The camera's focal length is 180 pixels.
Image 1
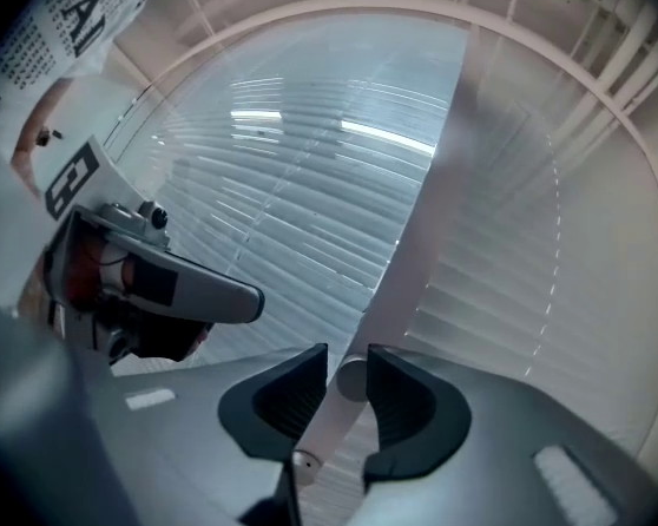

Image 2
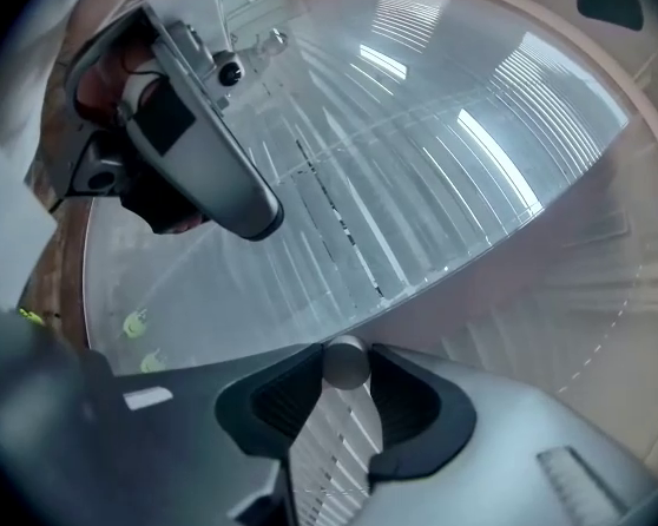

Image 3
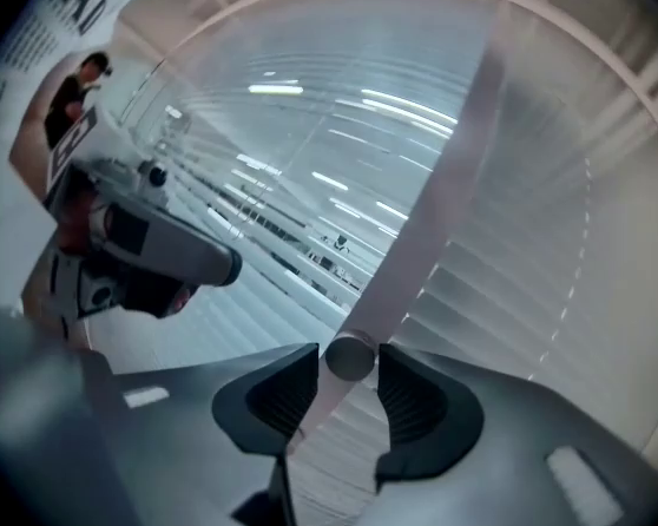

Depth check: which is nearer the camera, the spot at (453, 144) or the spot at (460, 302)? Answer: The spot at (453, 144).
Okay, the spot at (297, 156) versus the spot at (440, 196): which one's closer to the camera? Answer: The spot at (440, 196).
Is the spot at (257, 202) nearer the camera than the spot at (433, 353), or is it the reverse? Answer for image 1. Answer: The spot at (433, 353).
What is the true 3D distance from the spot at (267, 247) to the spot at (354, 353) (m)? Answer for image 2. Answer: About 0.121 m.
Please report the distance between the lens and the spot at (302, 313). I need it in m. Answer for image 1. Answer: About 0.182 m.
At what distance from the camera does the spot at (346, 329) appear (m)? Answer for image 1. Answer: About 0.167 m.
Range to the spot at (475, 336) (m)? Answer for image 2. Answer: About 0.115 m.
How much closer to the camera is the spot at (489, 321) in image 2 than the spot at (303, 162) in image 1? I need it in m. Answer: 0.111 m.
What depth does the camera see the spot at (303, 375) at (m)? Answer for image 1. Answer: About 0.090 m.
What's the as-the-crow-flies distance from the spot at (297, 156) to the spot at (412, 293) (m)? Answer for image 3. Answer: About 0.207 m.
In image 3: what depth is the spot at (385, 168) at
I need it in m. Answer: About 0.165 m.
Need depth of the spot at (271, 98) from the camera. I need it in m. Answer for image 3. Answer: About 0.231 m.
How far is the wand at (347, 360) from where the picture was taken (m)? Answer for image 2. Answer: About 0.100 m.
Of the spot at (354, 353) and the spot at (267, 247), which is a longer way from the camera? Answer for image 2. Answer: The spot at (267, 247).
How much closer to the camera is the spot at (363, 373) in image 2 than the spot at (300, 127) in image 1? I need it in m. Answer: 0.141 m.
